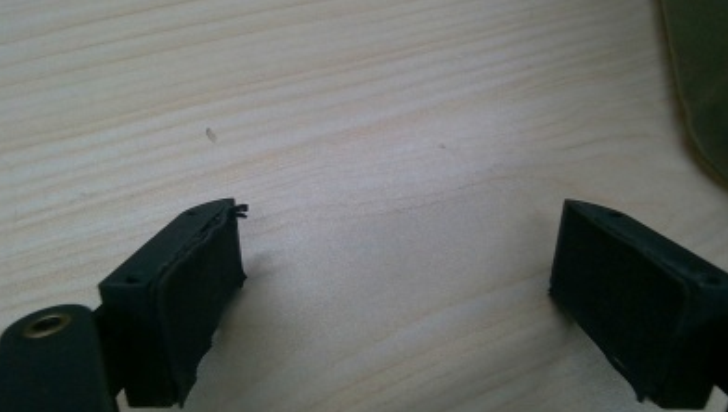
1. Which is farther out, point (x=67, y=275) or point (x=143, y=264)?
Point (x=67, y=275).
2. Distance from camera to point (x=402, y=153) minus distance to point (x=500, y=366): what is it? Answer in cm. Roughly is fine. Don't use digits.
Three centimetres.
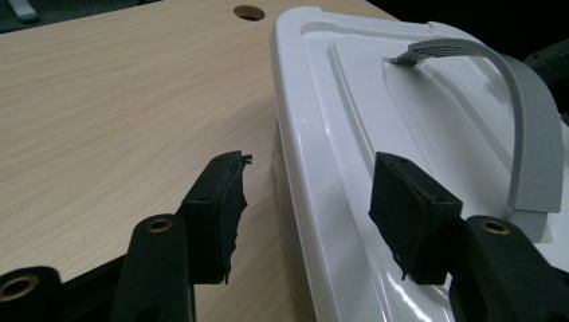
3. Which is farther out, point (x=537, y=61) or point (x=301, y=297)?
Point (x=301, y=297).
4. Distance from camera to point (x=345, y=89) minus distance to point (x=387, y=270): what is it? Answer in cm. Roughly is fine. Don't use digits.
Eight centimetres.
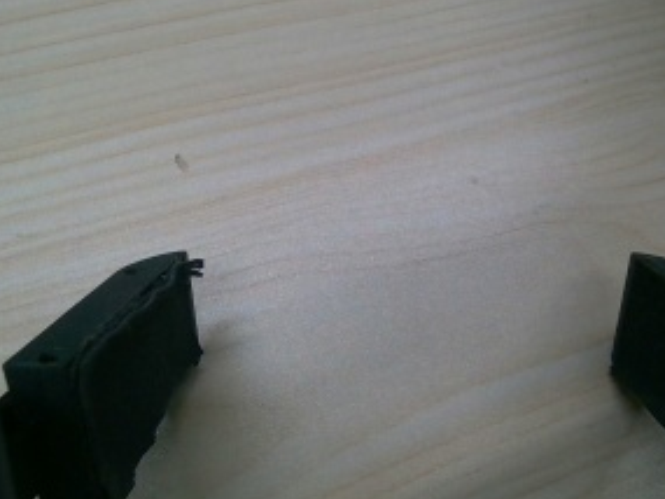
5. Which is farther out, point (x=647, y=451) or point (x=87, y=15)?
Point (x=87, y=15).
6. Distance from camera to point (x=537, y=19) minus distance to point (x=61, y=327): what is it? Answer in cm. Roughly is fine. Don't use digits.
Seven centimetres.
